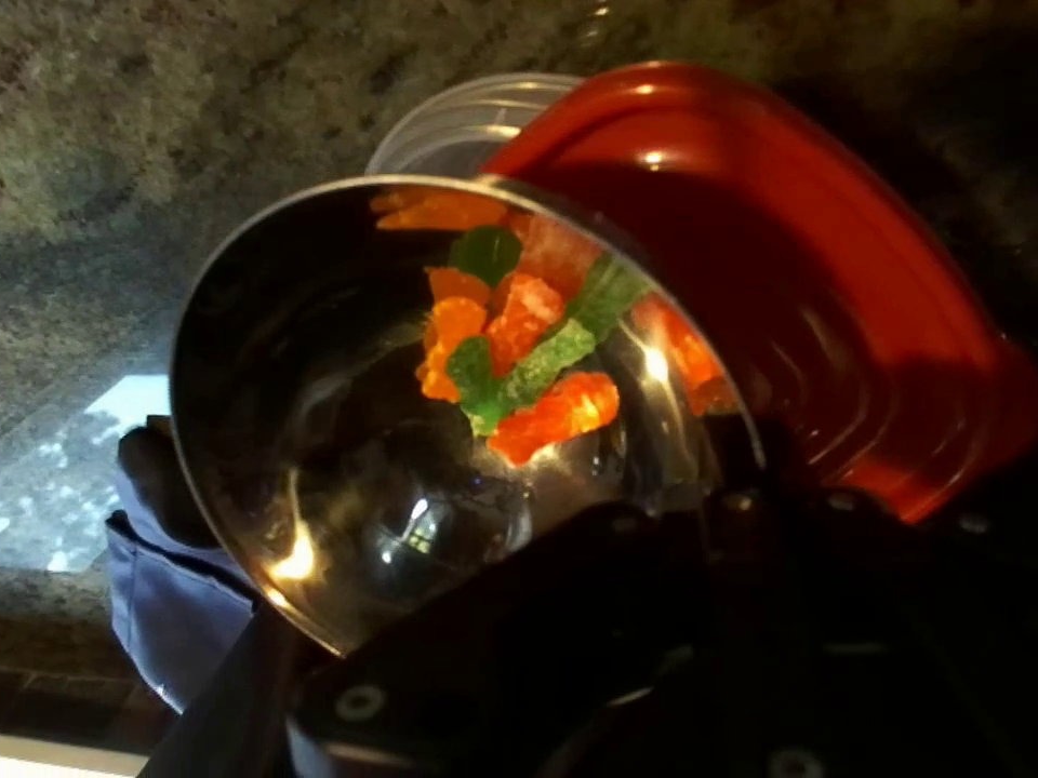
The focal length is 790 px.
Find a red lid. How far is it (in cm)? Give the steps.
Position in the image: (812, 277)
Opposite edges: (585, 82), (993, 467)
Size in pixels = sqrt((993 - 585)**2 + (467 - 82)**2) = 561 px
Physical size ~ 14.3 cm
Depth = focal length * physical size / size in pixels = 790 * 14.3 / 561 = 20.1 cm
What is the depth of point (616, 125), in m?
0.18
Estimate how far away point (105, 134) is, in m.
0.33
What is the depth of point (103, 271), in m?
0.38
